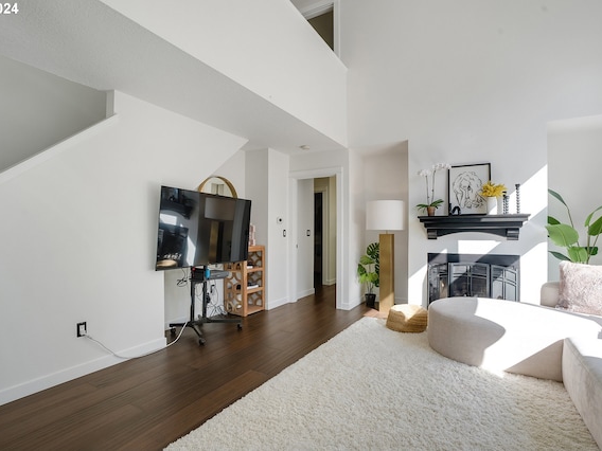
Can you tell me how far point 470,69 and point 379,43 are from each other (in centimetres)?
128

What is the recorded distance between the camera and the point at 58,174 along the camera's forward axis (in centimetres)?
238

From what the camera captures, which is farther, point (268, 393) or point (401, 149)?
point (401, 149)

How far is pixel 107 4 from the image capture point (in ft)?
5.48

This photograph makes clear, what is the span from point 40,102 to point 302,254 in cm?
384

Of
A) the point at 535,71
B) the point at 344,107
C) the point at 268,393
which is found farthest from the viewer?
the point at 344,107

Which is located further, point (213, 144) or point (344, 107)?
point (344, 107)

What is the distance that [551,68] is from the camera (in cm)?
331

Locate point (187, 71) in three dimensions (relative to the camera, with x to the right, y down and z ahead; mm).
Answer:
(-872, -1186, 2380)

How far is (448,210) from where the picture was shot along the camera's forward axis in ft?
12.3

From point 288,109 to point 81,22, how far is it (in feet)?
5.96

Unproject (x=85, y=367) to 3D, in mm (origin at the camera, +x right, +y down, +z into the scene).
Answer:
(-1731, 1146, 2514)

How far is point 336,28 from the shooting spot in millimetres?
4611

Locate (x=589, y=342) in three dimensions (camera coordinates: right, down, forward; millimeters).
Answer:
(1874, 759, 1932)

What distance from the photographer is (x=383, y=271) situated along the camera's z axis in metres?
4.16

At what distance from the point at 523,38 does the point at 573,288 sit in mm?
2835

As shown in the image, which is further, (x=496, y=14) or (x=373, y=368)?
(x=496, y=14)

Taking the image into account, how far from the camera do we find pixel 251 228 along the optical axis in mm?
4519

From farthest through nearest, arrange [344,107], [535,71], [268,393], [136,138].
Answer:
[344,107] → [535,71] → [136,138] → [268,393]

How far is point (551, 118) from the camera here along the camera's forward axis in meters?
3.30

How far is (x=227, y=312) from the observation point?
4.34 meters

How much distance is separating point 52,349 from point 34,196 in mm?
1146

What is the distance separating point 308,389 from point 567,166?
413 cm
